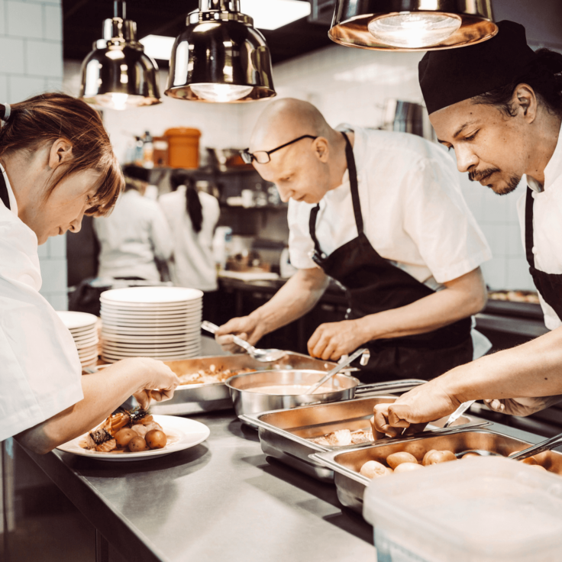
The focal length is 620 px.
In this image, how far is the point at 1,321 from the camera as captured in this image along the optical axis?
1.16 m

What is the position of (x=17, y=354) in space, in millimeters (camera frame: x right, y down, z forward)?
(-496, 139, 1171)

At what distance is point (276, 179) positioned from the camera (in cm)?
228

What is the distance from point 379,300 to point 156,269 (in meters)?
3.49

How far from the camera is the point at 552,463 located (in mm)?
1142

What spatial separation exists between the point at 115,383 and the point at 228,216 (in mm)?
6529

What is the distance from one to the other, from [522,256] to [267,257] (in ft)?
10.2

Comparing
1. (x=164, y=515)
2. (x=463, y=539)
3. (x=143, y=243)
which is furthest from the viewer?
(x=143, y=243)

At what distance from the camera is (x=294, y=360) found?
2184mm

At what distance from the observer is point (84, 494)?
1271 millimetres

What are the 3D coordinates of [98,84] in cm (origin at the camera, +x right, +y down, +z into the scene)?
(-69, -74, 236)

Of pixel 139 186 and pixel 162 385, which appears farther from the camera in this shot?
pixel 139 186

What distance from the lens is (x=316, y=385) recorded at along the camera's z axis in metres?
1.76

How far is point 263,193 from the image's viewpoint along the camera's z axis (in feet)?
23.1

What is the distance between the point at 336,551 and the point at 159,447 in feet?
1.84

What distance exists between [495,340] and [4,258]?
9.71ft

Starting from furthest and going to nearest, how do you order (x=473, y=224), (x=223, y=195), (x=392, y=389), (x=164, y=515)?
(x=223, y=195), (x=473, y=224), (x=392, y=389), (x=164, y=515)

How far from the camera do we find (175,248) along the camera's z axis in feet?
19.6

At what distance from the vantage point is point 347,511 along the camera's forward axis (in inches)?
44.0

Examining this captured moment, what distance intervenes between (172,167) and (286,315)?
4728mm

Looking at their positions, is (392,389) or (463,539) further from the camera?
(392,389)

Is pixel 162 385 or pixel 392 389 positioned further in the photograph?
pixel 392 389

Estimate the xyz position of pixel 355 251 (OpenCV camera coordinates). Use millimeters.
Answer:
(280, -111, 2344)
